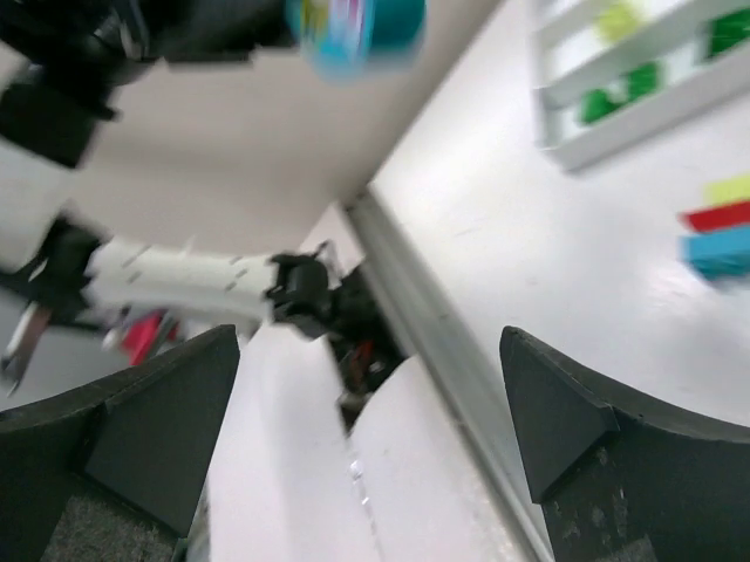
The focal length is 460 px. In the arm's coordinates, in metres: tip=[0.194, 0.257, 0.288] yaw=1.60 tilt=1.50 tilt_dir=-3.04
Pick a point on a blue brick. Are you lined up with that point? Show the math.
Blue brick: at (717, 254)
Where the gripper would land if lowered vertically: (684, 465)
Error right in the picture ~ 0.073 m
Error up in the picture ~ 0.116 m
Picture right, in the arm's axes = (cos(yaw), sin(yaw)) = (cos(1.60), sin(1.60)) = (-0.029, 1.000)
Picture up, in the arm's axes = (-sin(yaw), cos(yaw)) = (-1.000, -0.029)
Move = error right * picture right + error up * picture up = 0.073 * (-0.029, 1.000) + 0.116 * (-1.000, -0.029) = (-0.118, 0.070) m
New position = tip + move = (0.194, 0.257) + (-0.118, 0.070) = (0.076, 0.327) m
Length of the move = sqrt((-0.118)**2 + 0.070**2) = 0.137 m
Lined up (within 0.02 m)? 0.137 >= 0.02, so no
